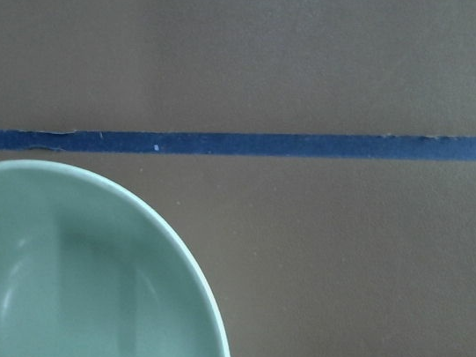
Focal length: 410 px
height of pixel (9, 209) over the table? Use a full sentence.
Measured up from the table, pixel (9, 209) is at 0.032 m.
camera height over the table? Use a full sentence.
The camera is 0.181 m above the table.
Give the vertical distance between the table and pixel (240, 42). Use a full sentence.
Measured up from the table, pixel (240, 42) is at 0.000 m.
